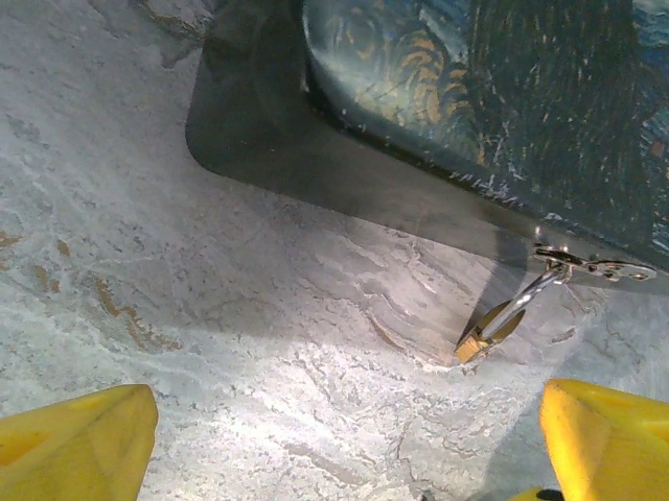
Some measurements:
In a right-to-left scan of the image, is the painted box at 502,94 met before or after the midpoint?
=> Before.
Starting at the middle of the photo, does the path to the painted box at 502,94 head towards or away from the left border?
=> Away from.
